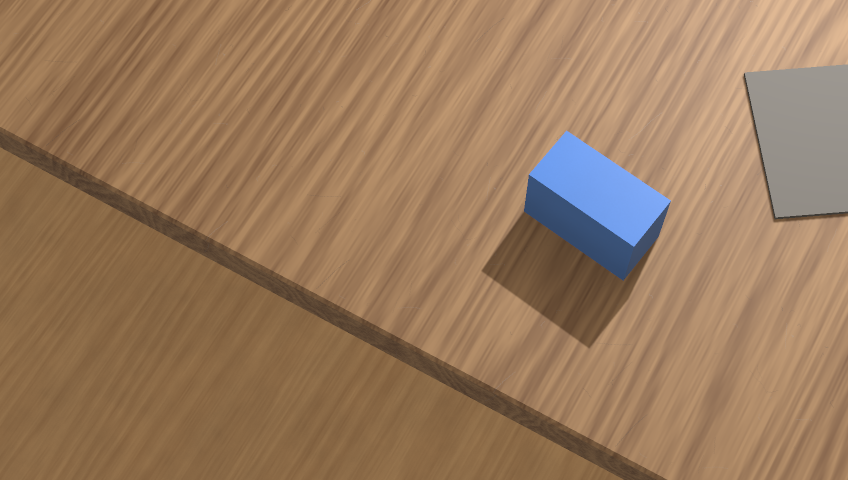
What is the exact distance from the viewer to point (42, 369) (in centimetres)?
137.1

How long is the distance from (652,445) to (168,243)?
0.82 metres

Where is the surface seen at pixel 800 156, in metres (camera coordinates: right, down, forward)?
(0.205, -0.045, 0.765)

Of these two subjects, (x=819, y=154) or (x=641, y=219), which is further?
(x=819, y=154)

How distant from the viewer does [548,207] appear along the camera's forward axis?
0.73 metres

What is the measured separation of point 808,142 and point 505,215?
0.17 m

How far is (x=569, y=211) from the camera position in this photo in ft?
2.35

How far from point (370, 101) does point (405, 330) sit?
13.8cm

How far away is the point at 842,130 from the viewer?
771mm

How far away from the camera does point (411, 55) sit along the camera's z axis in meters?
0.80

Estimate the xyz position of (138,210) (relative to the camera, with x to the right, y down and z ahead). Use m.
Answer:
(-0.156, -0.016, 0.768)

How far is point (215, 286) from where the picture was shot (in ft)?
4.62

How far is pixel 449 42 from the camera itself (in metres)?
0.80

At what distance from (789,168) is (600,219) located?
4.99 inches

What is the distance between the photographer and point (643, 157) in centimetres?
76.8

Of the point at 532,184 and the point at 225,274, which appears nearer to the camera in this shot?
the point at 532,184

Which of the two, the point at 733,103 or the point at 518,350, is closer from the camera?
the point at 518,350
